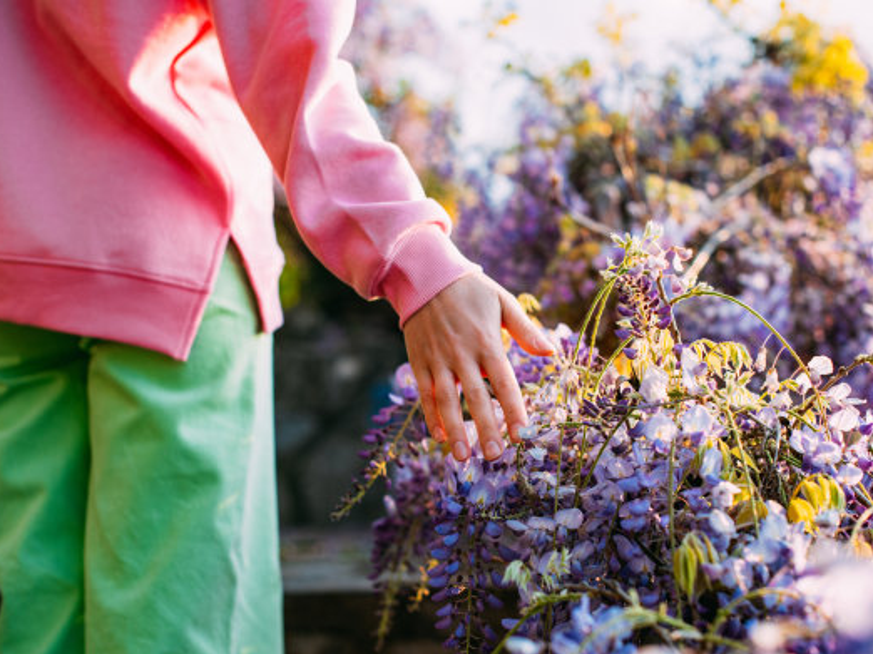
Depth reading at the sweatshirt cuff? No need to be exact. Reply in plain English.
Approximately 1.2 m.
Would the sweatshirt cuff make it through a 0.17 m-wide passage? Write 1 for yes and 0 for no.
1
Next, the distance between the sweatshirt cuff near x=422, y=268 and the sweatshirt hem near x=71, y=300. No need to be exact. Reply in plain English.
approx 0.4 m
